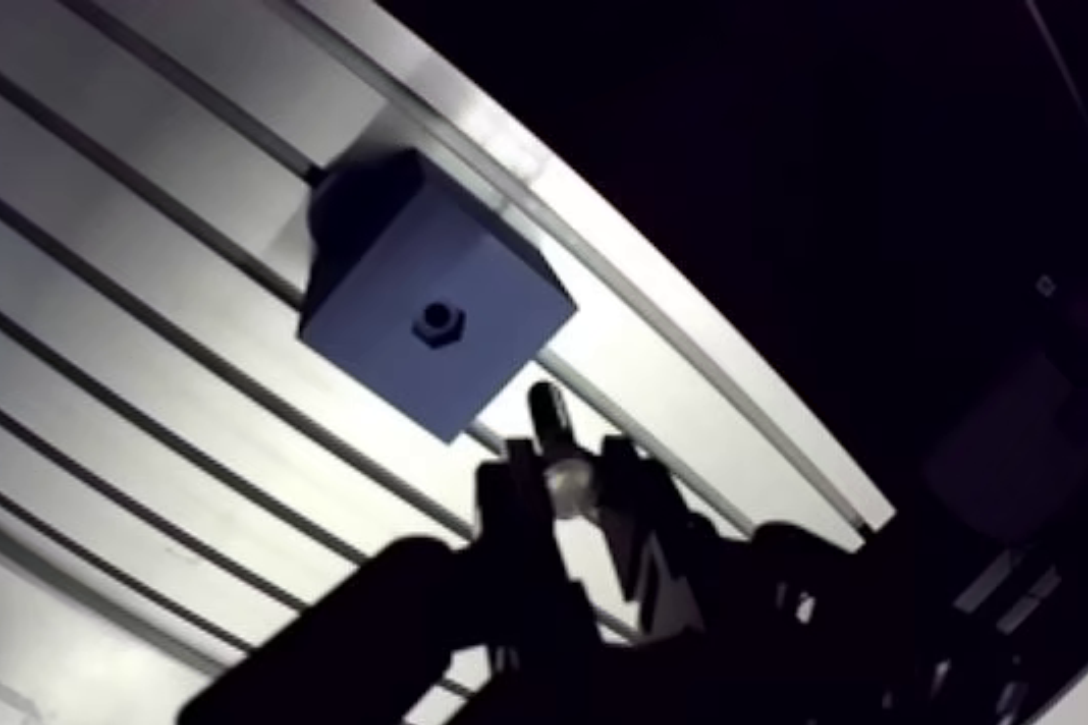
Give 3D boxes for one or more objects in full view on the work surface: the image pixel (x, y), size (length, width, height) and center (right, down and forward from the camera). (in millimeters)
blue-gray block: [420, 294]; [91, 77, 72]; [-50, -38, 306] mm

